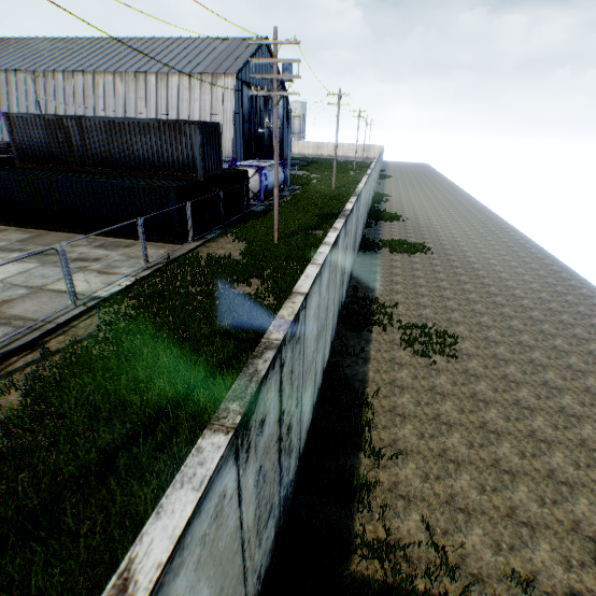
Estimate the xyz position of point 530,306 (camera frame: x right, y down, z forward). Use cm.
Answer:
(918, 30, 1320)

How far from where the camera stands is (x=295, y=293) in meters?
4.83

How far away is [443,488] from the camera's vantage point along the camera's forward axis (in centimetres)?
635

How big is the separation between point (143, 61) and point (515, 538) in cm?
5637

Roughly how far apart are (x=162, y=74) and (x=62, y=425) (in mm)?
46320

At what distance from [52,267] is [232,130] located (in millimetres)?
31596

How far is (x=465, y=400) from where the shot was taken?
8416mm

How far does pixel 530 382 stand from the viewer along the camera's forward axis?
9074 mm

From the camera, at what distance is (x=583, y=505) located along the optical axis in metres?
6.09

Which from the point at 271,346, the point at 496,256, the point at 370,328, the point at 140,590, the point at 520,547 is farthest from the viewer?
the point at 496,256

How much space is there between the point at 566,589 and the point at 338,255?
6.88 meters

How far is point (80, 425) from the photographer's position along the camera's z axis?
24.0ft

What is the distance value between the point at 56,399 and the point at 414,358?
8946 mm

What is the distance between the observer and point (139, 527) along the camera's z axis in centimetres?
547

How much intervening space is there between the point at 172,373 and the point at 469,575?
6942 millimetres

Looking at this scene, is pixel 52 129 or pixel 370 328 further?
pixel 52 129

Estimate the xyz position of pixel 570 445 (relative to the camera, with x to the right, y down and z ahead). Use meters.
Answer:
(5.83, 3.14, 7.24)

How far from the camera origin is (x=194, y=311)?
38.5ft

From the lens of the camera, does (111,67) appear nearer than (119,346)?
No

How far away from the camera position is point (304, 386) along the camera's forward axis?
579 cm

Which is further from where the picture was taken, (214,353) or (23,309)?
(23,309)

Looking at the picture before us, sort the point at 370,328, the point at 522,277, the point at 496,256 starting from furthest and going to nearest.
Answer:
the point at 496,256, the point at 522,277, the point at 370,328

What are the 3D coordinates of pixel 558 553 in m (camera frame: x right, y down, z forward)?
(4.11, 4.00, 5.40)
